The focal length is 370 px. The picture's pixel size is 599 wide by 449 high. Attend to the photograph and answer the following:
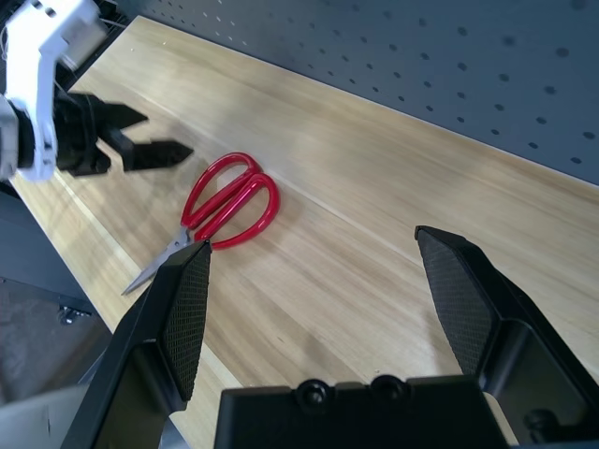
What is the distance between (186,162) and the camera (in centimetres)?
37.8

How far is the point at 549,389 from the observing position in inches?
2.78

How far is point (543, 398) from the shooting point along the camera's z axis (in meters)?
0.072

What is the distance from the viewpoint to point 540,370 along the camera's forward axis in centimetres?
7.3

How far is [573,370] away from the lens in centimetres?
6.7

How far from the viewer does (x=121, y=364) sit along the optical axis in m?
0.074

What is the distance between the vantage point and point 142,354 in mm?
80

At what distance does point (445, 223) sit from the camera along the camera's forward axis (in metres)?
0.255

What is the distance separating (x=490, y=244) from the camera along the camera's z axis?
238 mm
